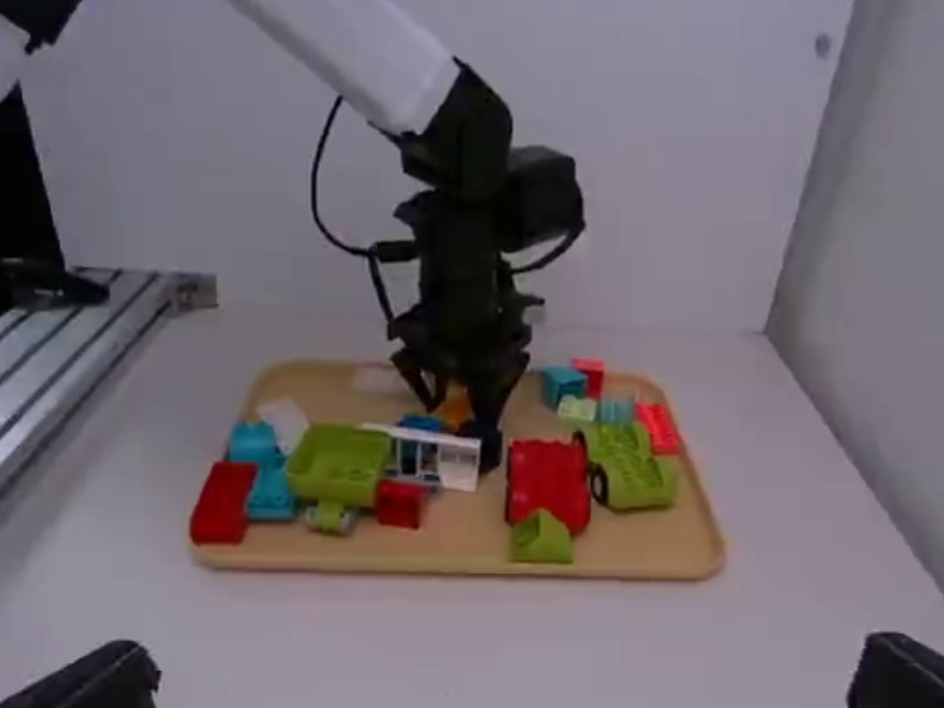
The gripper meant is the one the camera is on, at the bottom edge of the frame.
> Is it a move to the right to line the TCP up with the green block seen at x=541, y=540? True or false?
true
> how far away is the green block seen at x=541, y=540 from the camera in this shot
Reply in plain English.
Looking through the camera, the green block seen at x=541, y=540 is about 49.7 cm away.
